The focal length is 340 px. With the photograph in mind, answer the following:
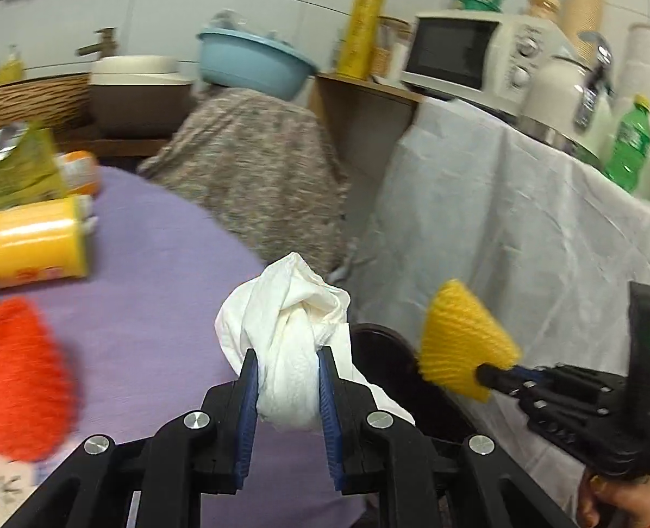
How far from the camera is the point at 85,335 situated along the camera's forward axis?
183 millimetres

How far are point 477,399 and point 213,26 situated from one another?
937mm

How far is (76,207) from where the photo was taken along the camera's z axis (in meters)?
0.20

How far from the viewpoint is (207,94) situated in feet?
2.39

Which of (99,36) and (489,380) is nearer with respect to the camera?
(489,380)

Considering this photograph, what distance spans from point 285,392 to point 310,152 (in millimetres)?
765

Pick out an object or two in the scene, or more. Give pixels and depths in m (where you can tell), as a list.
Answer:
- white tissue wad [288,332]: 0.122 m
- purple floral table [160,262]: 0.269 m
- red foam net [11,381]
- toppled yellow can [22,245]: 0.167 m

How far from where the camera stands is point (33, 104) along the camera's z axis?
1.504ft

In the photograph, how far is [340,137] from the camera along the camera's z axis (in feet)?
4.14

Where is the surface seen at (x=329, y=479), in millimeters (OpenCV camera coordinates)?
(5, 120, 159)

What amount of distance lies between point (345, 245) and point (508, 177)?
0.62m

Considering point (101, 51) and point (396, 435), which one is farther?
point (101, 51)

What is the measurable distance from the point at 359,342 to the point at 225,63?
0.70m

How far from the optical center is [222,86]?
734mm

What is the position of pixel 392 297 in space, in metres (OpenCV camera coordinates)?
(0.137, 0.067, 0.661)

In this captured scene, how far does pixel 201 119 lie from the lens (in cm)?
64.4

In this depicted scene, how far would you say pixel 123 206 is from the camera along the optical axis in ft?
1.05

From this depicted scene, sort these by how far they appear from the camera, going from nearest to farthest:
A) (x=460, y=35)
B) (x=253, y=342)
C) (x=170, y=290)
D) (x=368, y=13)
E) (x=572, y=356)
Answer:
(x=253, y=342), (x=170, y=290), (x=572, y=356), (x=460, y=35), (x=368, y=13)
